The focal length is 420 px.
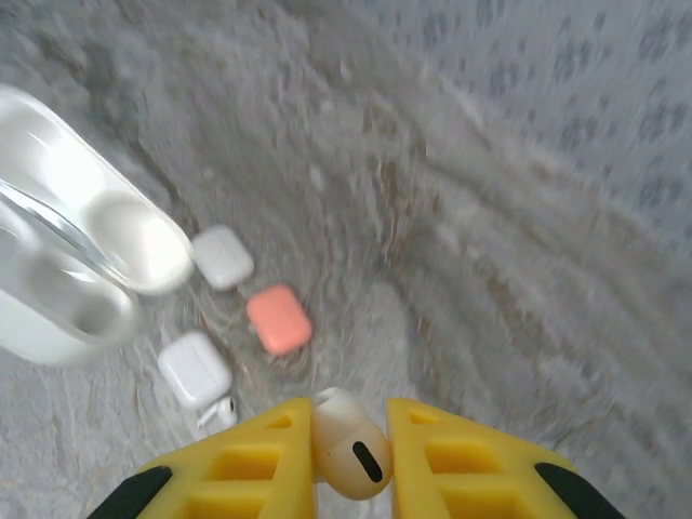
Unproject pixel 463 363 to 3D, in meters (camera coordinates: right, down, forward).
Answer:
(0.108, 0.097, 0.392)

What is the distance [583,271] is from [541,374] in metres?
0.138

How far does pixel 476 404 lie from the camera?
37.7 centimetres

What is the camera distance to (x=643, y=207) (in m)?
0.516

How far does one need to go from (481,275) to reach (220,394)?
278mm

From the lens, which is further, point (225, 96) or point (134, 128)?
point (225, 96)

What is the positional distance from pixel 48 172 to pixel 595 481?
0.443 m

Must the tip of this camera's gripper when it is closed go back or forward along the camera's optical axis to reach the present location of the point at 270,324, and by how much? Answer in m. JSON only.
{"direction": "forward", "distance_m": 0.266}

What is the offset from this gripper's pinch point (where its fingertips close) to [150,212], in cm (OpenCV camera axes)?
(-5.3, -4.8, 1.7)

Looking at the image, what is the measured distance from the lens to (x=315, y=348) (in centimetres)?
37.7

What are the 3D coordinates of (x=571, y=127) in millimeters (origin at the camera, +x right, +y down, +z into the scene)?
(277, -164, 518)

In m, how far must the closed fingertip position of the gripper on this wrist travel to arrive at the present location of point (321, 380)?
0.282

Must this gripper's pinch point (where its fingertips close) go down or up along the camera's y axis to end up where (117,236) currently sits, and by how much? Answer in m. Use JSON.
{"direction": "up", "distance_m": 0.042}

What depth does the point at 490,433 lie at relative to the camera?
73 millimetres

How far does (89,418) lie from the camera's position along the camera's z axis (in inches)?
12.73

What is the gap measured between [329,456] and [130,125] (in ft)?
1.560

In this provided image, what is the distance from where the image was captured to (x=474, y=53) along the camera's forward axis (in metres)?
0.547

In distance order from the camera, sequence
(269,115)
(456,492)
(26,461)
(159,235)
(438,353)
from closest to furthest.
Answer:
(456,492) < (159,235) < (26,461) < (438,353) < (269,115)

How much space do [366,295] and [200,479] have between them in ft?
1.144

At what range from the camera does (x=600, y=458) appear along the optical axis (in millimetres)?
372

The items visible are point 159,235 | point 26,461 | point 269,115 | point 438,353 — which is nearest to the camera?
point 159,235

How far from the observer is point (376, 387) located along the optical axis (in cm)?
37.0

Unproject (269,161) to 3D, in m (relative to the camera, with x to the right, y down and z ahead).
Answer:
(-0.085, -0.108, 0.462)

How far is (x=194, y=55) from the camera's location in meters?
0.518

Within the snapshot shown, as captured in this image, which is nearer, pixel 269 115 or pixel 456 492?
pixel 456 492

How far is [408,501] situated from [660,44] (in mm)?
524
